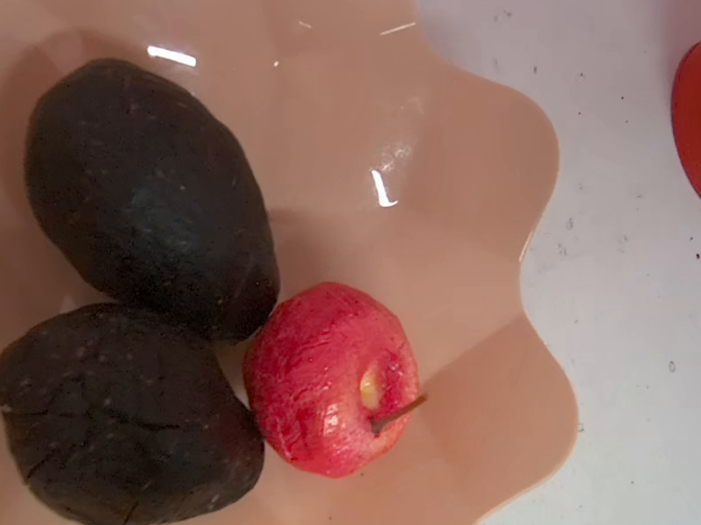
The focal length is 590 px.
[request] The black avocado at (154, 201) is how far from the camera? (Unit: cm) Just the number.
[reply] 15.7
